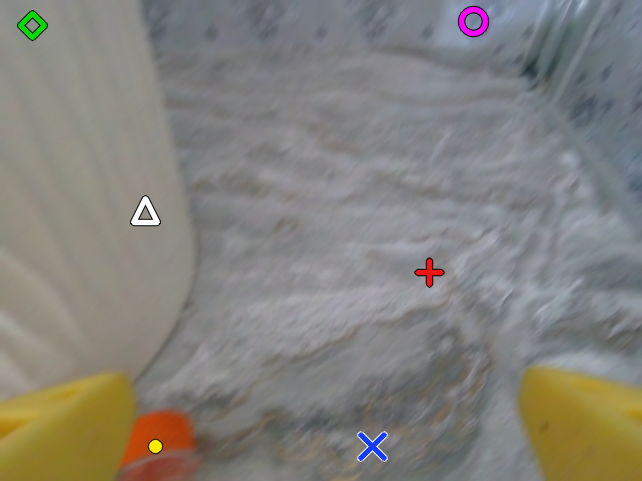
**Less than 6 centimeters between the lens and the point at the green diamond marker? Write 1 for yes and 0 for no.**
0

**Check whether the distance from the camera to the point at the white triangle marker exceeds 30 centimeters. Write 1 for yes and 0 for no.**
0

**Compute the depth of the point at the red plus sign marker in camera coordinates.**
about 23.5 centimeters

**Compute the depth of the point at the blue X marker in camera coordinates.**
about 17.2 centimeters

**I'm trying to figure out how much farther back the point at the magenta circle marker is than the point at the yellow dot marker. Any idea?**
about 27.8 centimeters

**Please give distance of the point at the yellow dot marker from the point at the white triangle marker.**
about 8.9 centimeters

